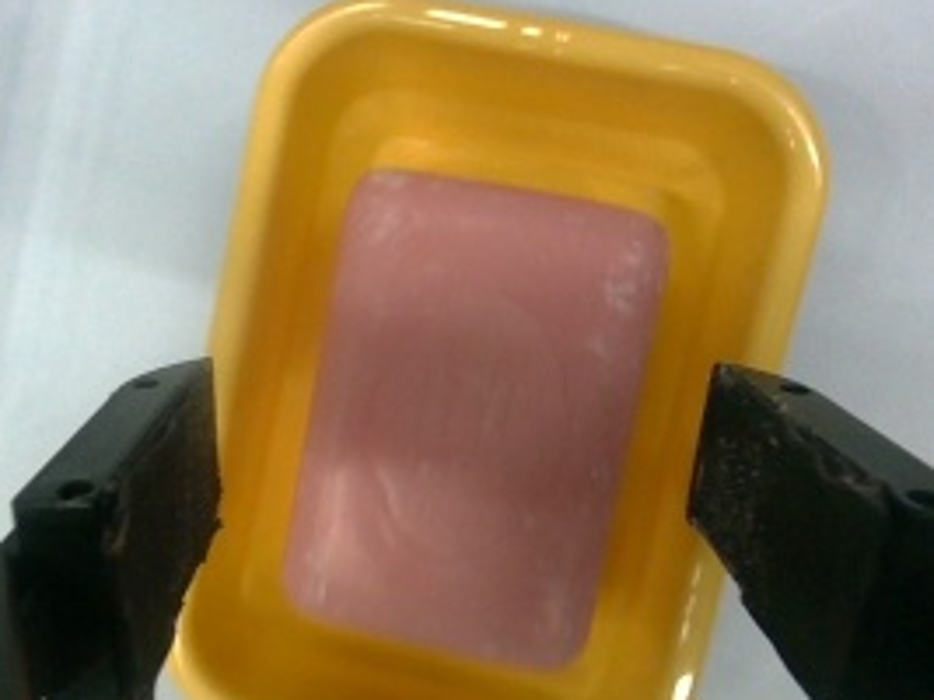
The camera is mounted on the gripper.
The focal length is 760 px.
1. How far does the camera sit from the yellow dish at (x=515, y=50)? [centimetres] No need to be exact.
12
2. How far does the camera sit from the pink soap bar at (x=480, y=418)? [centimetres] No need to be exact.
12
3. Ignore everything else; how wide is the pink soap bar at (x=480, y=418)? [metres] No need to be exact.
0.05
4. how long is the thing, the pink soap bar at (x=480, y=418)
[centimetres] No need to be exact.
7
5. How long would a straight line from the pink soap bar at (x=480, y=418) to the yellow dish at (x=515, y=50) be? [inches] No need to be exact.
2
